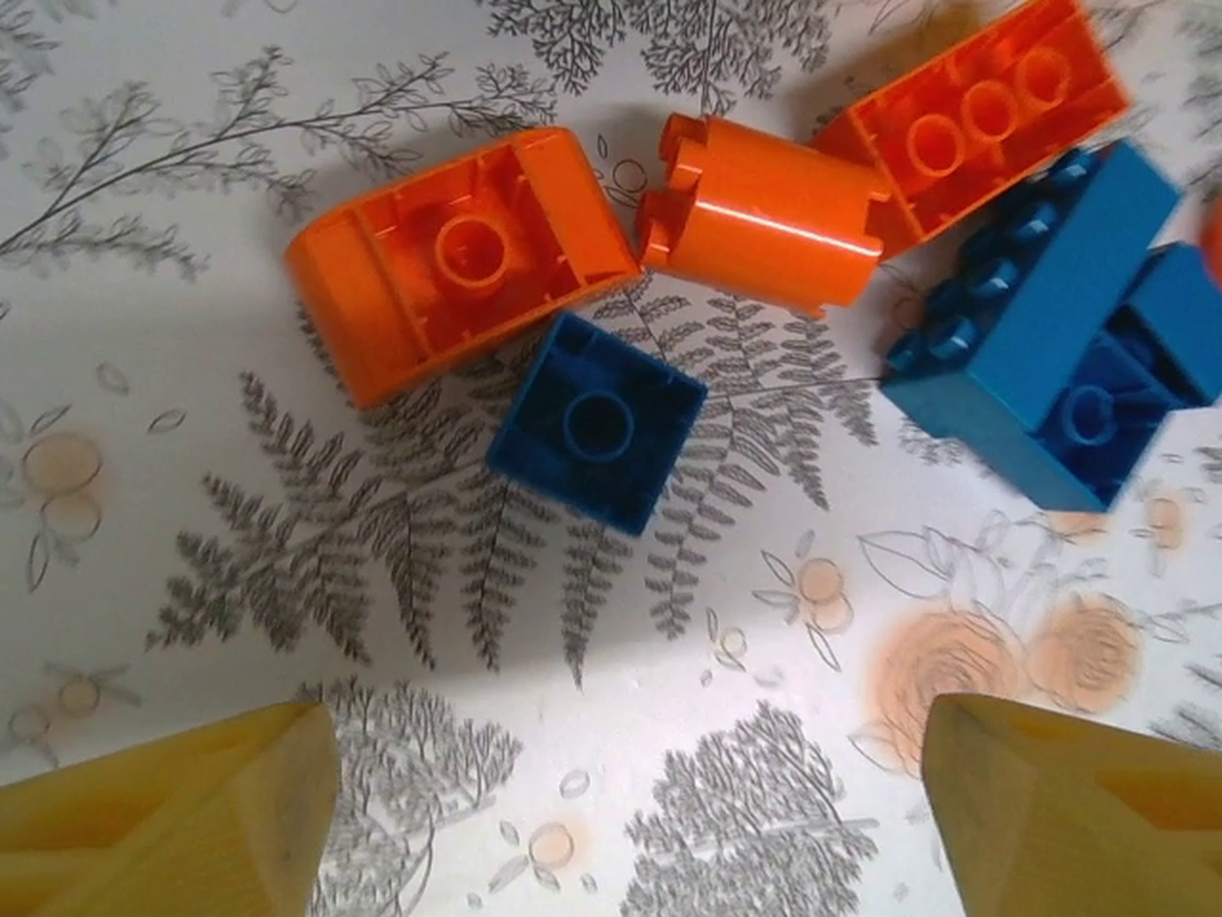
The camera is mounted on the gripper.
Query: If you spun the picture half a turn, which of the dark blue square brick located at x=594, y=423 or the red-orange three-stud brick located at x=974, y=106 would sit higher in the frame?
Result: the dark blue square brick
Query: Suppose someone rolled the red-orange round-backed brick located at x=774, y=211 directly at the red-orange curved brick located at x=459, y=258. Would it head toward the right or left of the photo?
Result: left
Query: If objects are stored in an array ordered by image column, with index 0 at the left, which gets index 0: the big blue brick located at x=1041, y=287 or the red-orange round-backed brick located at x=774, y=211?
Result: the red-orange round-backed brick
